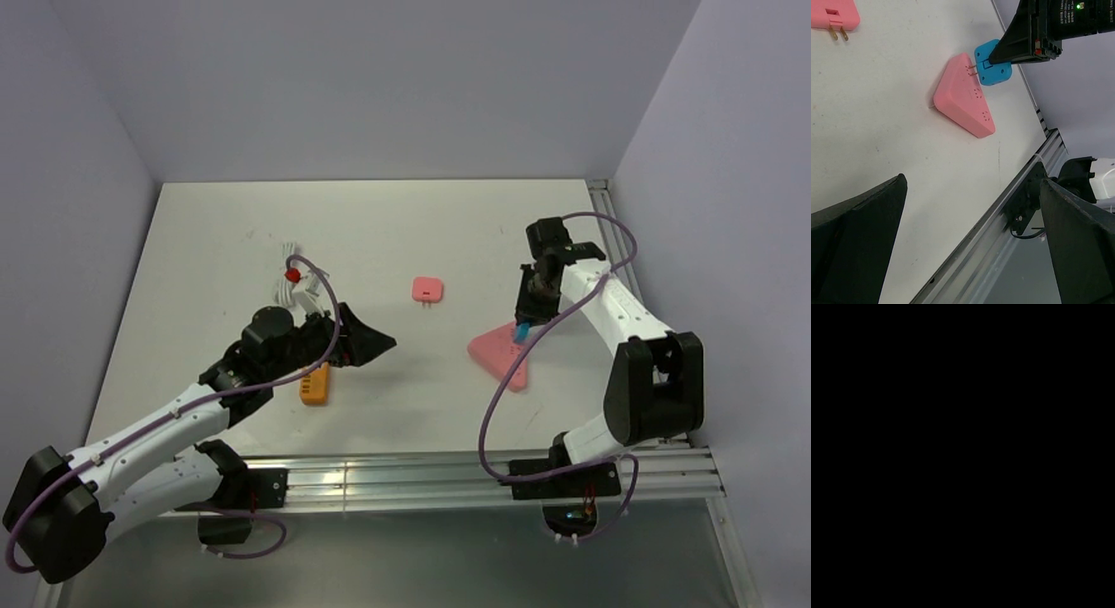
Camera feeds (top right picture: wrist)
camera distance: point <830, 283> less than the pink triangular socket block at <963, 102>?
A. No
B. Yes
B. Yes
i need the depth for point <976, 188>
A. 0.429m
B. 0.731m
A. 0.429m
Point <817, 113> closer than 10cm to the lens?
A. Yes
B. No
B. No
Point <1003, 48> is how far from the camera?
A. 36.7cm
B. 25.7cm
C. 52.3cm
A. 36.7cm
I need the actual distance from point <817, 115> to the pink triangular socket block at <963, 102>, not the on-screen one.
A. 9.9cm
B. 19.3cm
B. 19.3cm
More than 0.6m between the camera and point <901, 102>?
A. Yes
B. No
B. No
